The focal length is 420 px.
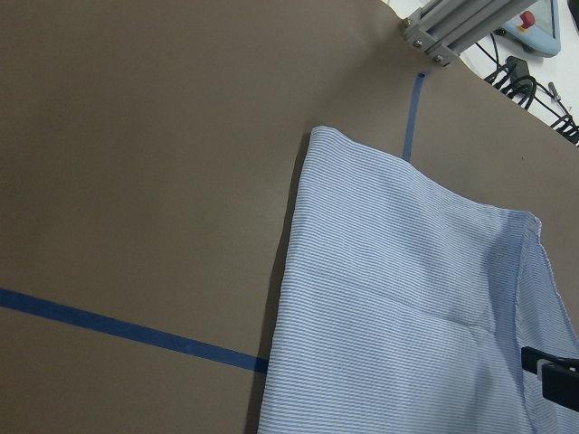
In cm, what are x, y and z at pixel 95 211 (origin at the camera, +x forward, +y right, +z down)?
(28.4, -13.1, -0.6)

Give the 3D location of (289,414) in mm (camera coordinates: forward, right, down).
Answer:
(306, 0, 142)

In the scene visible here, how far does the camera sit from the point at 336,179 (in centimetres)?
37.5

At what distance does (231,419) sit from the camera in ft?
0.970

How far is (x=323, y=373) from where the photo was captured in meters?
0.329

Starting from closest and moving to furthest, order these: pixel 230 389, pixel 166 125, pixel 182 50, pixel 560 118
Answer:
pixel 230 389 → pixel 166 125 → pixel 182 50 → pixel 560 118

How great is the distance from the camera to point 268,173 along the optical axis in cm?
35.6

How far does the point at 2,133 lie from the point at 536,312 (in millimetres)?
526

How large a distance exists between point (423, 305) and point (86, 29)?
14.25 inches

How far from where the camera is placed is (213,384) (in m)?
0.295

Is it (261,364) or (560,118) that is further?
(560,118)

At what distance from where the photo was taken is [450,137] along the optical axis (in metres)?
0.480

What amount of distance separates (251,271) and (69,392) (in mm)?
143

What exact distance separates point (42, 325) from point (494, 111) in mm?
536

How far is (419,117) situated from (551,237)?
0.798 ft

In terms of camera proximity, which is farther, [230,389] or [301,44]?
[301,44]

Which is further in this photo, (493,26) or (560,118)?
(560,118)

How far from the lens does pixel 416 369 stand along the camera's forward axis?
0.372 metres

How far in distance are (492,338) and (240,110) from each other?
1.092ft

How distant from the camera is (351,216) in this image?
0.375m

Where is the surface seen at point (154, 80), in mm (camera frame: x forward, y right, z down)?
(325, -105, -108)

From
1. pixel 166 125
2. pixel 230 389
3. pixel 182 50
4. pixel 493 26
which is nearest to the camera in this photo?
pixel 230 389

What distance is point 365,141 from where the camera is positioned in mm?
416
